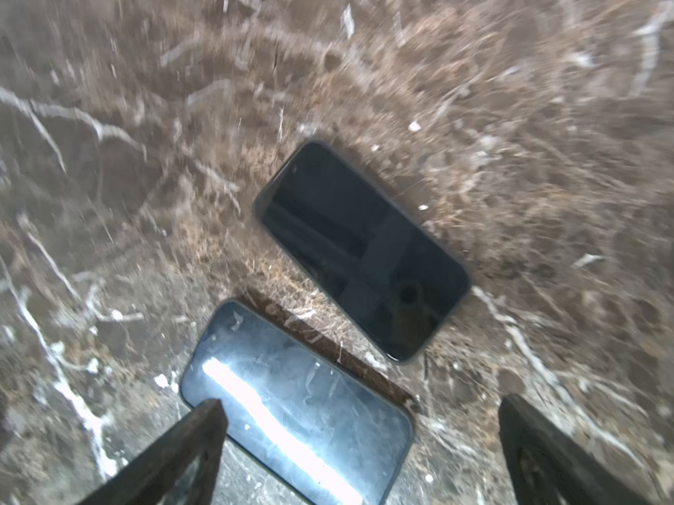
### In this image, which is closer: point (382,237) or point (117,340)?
point (382,237)

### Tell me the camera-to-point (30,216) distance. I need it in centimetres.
approx. 27.9 cm

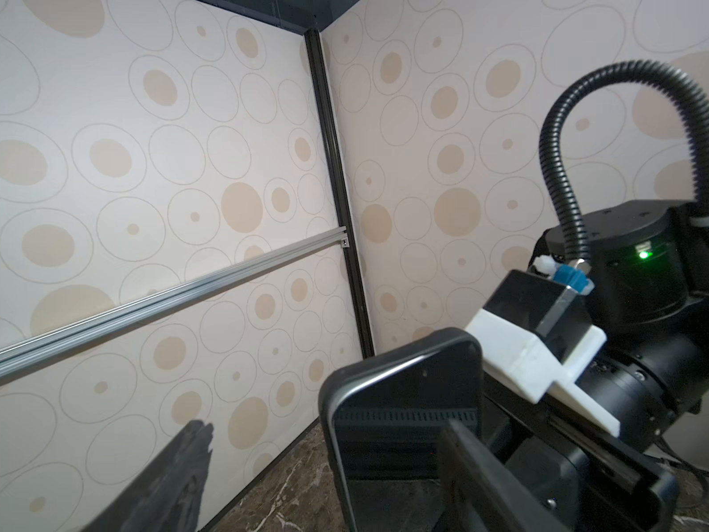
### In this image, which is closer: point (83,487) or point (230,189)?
point (83,487)

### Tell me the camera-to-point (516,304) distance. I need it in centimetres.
approx. 14.5 cm

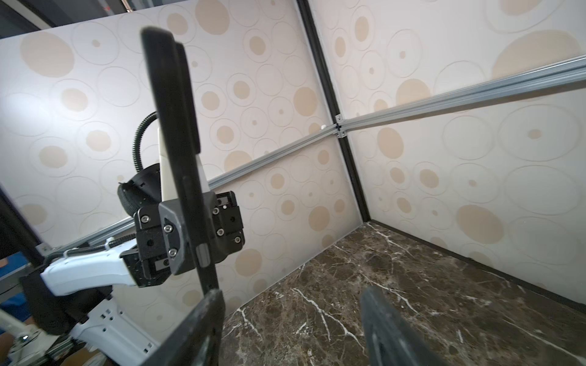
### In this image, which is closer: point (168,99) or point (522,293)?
point (168,99)

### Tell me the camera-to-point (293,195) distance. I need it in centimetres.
approx. 84.2 cm

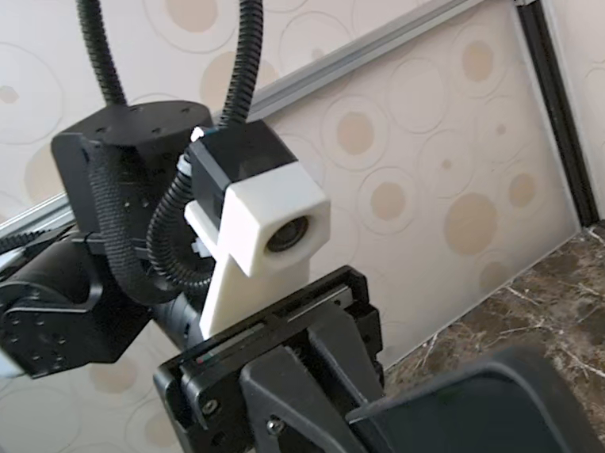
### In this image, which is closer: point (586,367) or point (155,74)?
point (586,367)

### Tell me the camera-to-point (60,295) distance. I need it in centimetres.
approx. 31.6 cm

